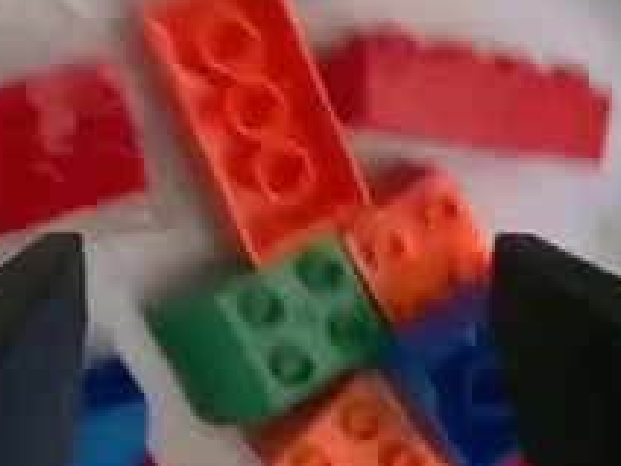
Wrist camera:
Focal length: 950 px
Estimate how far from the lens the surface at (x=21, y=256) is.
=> 9.7 centimeters.
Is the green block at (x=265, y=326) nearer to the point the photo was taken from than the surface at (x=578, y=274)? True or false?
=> False.
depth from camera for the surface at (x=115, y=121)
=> 20.4 centimeters.
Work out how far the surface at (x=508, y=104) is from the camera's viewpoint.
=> 22.8 centimeters.
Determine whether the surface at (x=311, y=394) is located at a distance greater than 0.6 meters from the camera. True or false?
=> False.
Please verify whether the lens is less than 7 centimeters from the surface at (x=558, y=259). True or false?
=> False.
